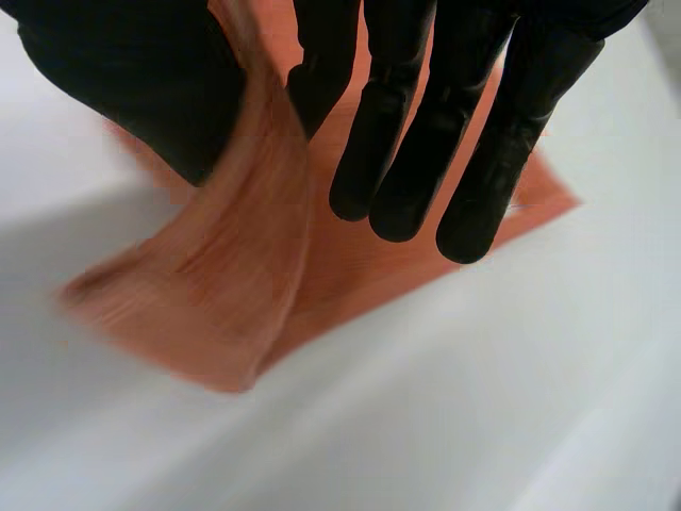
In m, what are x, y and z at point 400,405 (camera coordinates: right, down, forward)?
(0.038, 0.091, 0.249)

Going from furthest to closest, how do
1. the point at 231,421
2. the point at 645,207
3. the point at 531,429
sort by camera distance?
the point at 645,207 > the point at 531,429 > the point at 231,421

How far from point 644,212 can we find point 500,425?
29.8 cm

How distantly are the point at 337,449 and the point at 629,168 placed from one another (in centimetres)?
42.1

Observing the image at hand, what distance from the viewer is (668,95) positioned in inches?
21.08

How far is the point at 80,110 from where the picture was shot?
20.4 centimetres

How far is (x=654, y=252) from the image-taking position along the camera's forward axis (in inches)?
16.26

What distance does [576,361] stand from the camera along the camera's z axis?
0.32 metres

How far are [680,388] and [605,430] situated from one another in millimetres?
118

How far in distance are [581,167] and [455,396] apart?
26.2cm

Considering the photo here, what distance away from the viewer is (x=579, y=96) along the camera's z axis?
0.43 meters

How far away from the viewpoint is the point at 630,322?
0.36 metres

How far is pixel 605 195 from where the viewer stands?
1.302ft

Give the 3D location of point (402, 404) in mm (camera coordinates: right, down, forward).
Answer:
(39, 91, 249)

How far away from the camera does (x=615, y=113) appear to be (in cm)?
45.7

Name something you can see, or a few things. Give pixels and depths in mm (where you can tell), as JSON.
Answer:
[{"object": "table", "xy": [448, 405], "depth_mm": 263}, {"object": "towel", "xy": [233, 287]}]

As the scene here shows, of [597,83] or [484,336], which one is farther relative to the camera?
[597,83]

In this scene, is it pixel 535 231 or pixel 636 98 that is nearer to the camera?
pixel 535 231
